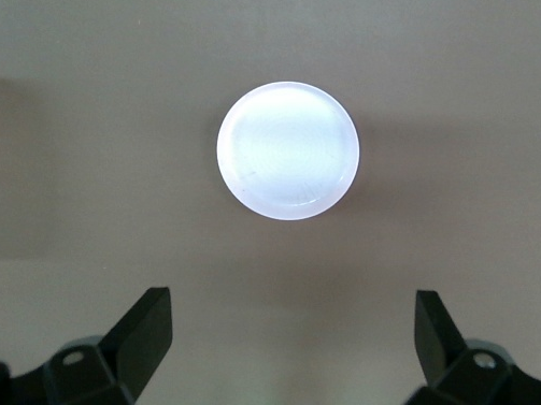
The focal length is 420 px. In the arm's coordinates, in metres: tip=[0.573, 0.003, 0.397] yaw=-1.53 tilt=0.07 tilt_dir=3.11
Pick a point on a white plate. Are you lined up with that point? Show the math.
White plate: pixel (286, 144)
Where the gripper would land: (314, 138)
Error right in the picture ≈ -0.037 m
Error up in the picture ≈ -0.007 m
Picture right, in the arm's axes = (cos(yaw), sin(yaw)) = (cos(-1.53), sin(-1.53)) = (0.041, -0.999)
Picture up, in the arm's axes = (-sin(yaw), cos(yaw)) = (0.999, 0.041)
Move = error right · picture right + error up · picture up = -0.037 · (0.041, -0.999) + (-0.007) · (0.999, 0.041) = (-0.009, 0.037) m
Target = tip + move = (0.573, 0.003) + (-0.009, 0.037) = (0.564, 0.040) m
Length of the move = √((-0.009)² + 0.037²) = 0.038 m
Lined up (within 0.02 m)? 0.038 ≥ 0.02, so no
